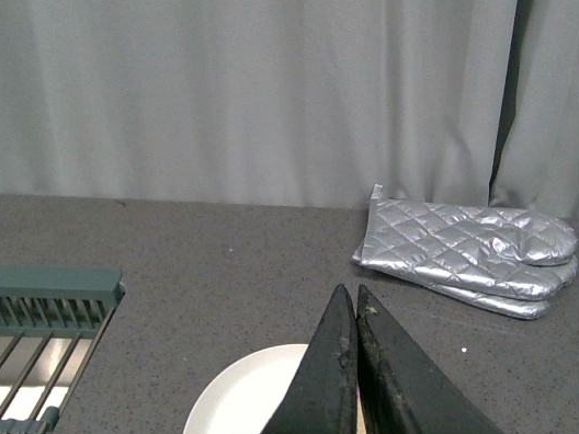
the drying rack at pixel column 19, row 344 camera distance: 19.1 inches.
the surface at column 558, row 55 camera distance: 19.8 inches.
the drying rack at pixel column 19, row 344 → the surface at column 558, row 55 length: 27.5 inches.
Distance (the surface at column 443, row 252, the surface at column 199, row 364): 11.8 inches.
